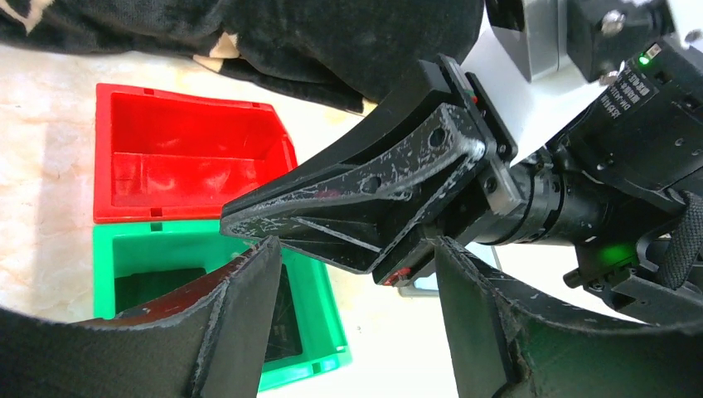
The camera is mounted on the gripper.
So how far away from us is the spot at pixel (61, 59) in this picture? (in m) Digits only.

0.35

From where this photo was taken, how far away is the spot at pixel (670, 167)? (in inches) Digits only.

6

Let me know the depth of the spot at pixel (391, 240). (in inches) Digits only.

7

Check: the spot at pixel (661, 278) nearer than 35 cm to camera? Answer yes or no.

yes

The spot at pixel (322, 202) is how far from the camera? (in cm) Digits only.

15

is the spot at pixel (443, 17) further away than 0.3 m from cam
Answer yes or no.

yes

